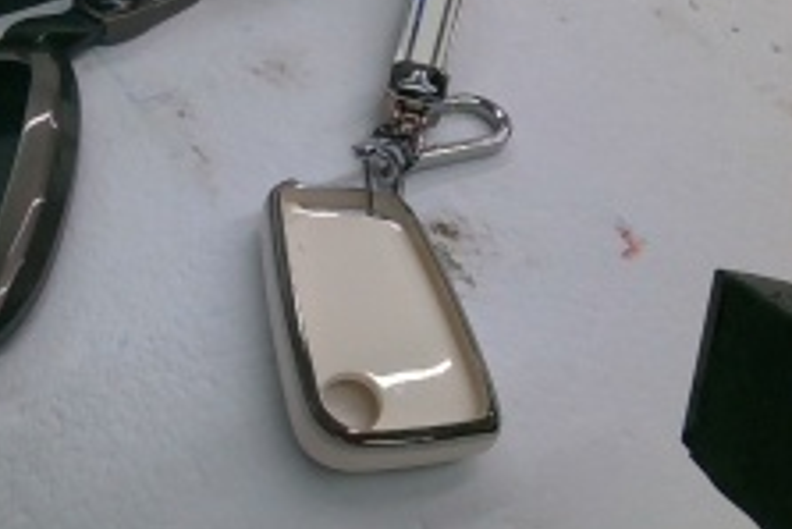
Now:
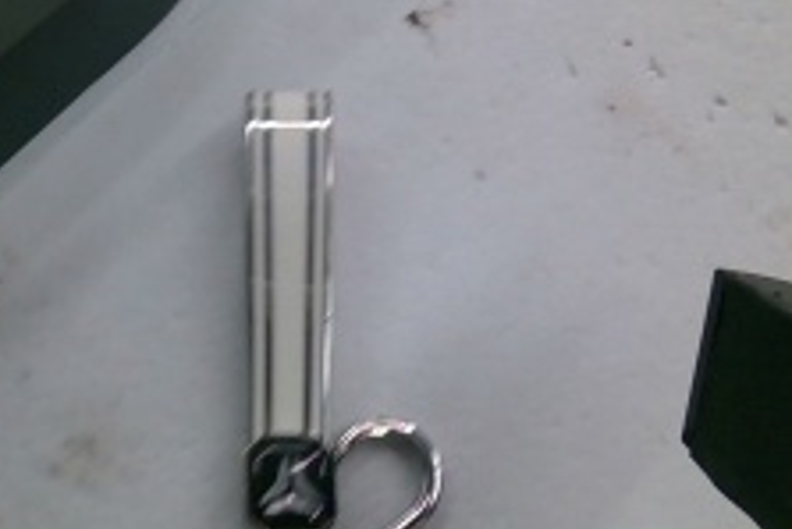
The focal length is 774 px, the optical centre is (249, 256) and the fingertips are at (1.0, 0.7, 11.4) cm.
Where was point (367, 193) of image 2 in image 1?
[486, 8]
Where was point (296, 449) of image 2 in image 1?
[424, 69]
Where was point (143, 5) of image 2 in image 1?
out of view
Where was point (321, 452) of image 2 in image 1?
[437, 80]
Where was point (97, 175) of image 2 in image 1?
out of view
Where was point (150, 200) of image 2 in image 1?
out of view
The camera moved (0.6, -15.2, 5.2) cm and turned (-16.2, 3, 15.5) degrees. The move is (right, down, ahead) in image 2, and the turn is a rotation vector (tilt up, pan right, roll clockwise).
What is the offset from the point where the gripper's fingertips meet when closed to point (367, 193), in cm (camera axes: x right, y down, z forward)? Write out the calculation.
In image 1: (486, 8)
Lens distortion: small
With the camera's turn undone = (486, 8) rotated by (16.2, -3, -15.5) degrees = (359, -318)
Shift in y = -318 - 193 = -511 px
Pixels from centre = -318 - 256 = -574 px
Depth = (focal length * move down - pixels from centre * move ahead) / shift = (774 * (-15.2) - (-574) * 5.2) / (-511) = (-11764.8 - (-2984.8)) / (-511) = -8780 / (-511) = 17.2 cm
Right of the camera = (x - centre x) * depth / focal length = (367 - 249) * 17.2 / 774 = 2.6 cm
Down from the camera = (y - centre y) * depth / focal length = (193 - 256) * 17.2 / 774 = -1.4 cm
Offset = (right, down, depth) - fingertips = (2.6, -1.4, 17.2) - (1.0, 0.7, 11.4) = (1.6, -2.1, 5.8) cm
Between the fingers? no
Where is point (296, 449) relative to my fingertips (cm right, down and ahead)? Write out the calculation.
In image 1: (424, 69)
Lens distortion: small
With the camera's turn undone = (424, 69) rotated by (16.2, -3, -15.5) degrees = (307, -223)
Shift in y = -223 - 449 = -672 px
Pixels from centre = -223 - 256 = -479 px
Depth = (focal length * move down - pixels from centre * move ahead) / shift = (774 * (-15.2) - (-479) * 5.2) / (-672) = (-11764.8 - (-2490.8)) / (-672) = -9274 / (-672) = 13.8 cm
Right of the camera = (x - centre x) * depth / focal length = (296 - 249) * 13.8 / 774 = 0.8 cm
Down from the camera = (y - centre y) * depth / focal length = (449 - 256) * 13.8 / 774 = 3.4 cm
Offset = (right, down, depth) - fingertips = (0.8, 3.4, 13.8) - (1.0, 0.7, 11.4) = (-0.2, 2.7, 2.4) cm
Between the fingers? no
